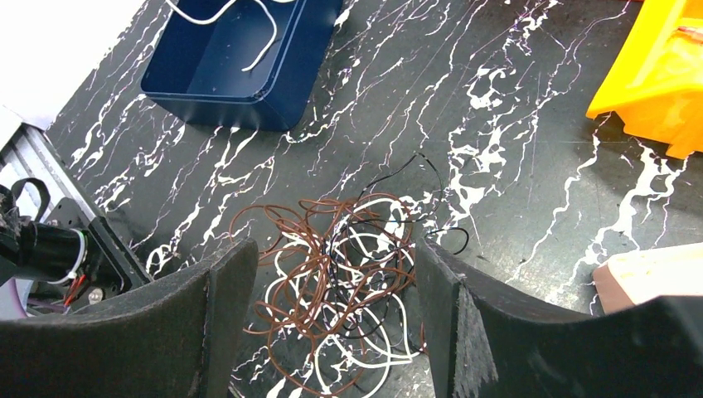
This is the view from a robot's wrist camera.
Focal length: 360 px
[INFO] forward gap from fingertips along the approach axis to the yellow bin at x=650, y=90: 0.090 metres.
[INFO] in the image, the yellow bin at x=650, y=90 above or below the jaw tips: Above.
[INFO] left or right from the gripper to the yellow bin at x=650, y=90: Right.
